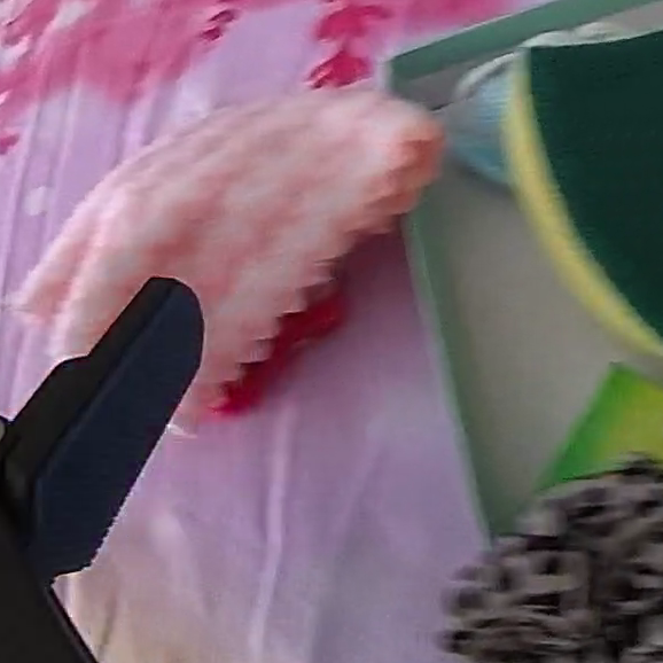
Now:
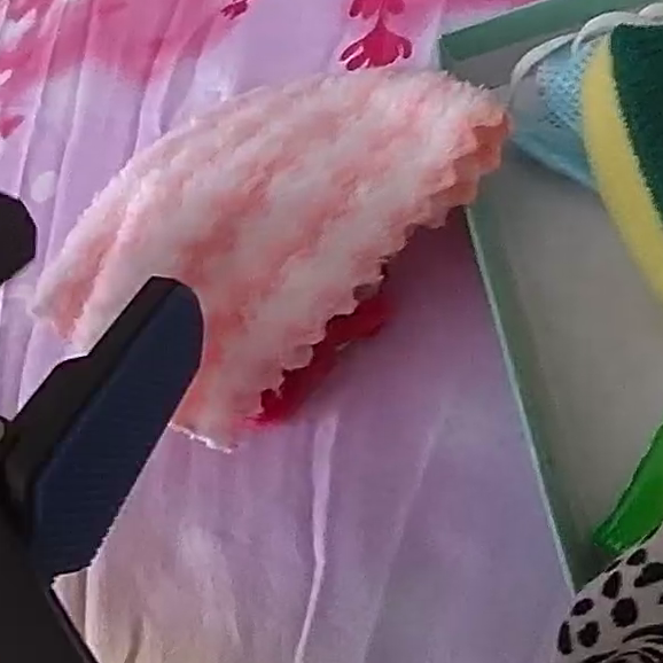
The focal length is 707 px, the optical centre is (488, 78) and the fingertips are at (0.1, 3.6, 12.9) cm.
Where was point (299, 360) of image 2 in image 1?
[254, 354]
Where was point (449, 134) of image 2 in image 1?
[388, 148]
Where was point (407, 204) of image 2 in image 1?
[349, 212]
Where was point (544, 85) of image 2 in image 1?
[488, 102]
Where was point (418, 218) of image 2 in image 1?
[359, 225]
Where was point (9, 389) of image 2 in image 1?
[4, 388]
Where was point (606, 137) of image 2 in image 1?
[526, 150]
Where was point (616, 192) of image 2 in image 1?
[534, 201]
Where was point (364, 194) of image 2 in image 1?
[309, 203]
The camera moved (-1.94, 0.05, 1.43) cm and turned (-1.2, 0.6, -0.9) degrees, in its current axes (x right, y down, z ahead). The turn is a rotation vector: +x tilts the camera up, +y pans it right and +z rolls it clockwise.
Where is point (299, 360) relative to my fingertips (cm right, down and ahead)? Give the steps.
In image 1: (254, 354)
Lens distortion: too large to triangulate
Depth by eye ~ 15.9 cm
Right of the camera ~ -4.6 cm
Down from the camera ~ 6.9 cm
Offset = (right, down, depth) - fingertips = (-4.6, 6.9, 15.9) - (0.1, 3.6, 12.9) = (-4.7, 3.3, 3.0) cm
Between the fingers? no
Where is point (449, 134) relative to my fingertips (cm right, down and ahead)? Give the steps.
In image 1: (388, 148)
Lens distortion: small
Corrected for the turn = (388, 148) rotated by (1.2, -0.6, 0.9) degrees = (380, 132)
Shift in x = 380 - 449 = -69 px
Pixels from centre = 380 - 488 = -108 px
Depth = (focal length * move right - pixels from centre * move ahead) / shift = (707 * (-1.94) - (-108) * 1.43) / (-69) = (-1371.58 - (-154.44)) / (-69) = -1217.14 / (-69) = 17.6 cm
Right of the camera = (x - centre x) * depth / focal length = (449 - 488) * 17.6 / 707 = -1.0 cm
Down from the camera = (y - centre y) * depth / focal length = (134 - 78) * 17.6 / 707 = 1.4 cm
Offset = (right, down, depth) - fingertips = (-1.0, 1.4, 17.6) - (0.1, 3.6, 12.9) = (-1.1, -2.2, 4.7) cm
Between the fingers? no
